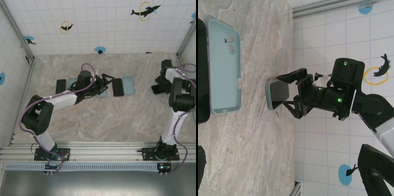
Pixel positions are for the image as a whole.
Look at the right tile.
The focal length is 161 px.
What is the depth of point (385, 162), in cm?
7.2
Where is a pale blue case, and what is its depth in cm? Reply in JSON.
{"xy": [225, 70], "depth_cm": 28.2}
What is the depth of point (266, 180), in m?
0.414
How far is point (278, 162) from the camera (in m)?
0.487
